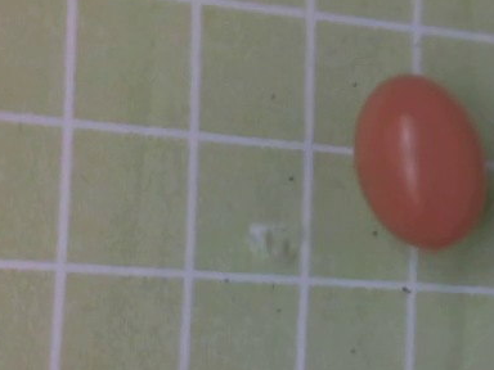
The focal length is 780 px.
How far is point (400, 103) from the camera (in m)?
0.254
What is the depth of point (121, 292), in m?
0.263
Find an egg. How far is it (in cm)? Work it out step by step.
Location: (420, 156)
Endpoints: (391, 78), (446, 244)
Apparent size = sqrt((446 - 391)^2 + (244 - 78)^2) = 175 px
Physical size ≈ 5.9 cm
Distance from the camera = focal length * physical size / apparent size = 780 * 5.9 / 175 = 26.3 cm
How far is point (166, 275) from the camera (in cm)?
26.6
